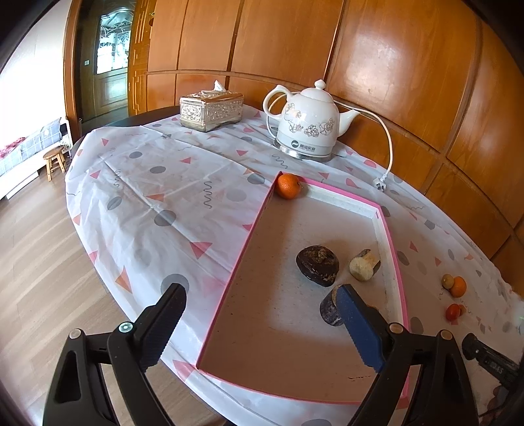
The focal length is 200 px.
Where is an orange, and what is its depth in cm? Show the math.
Position in the image: (288, 185)
Edges: (286, 198), (291, 173)
Size in the image = sqrt((291 - 286)^2 + (198 - 173)^2) = 25 px
True size: about 3.8 cm
Distance = focal length * true size / size in the image = 200 * 3.8 / 25 = 30.4 cm
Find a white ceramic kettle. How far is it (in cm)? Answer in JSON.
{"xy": [311, 122], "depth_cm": 37.9}
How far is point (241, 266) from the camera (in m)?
0.207
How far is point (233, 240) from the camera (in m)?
0.233
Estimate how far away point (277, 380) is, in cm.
12.9
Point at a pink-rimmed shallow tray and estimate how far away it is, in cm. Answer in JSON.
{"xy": [270, 342], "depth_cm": 15.4}
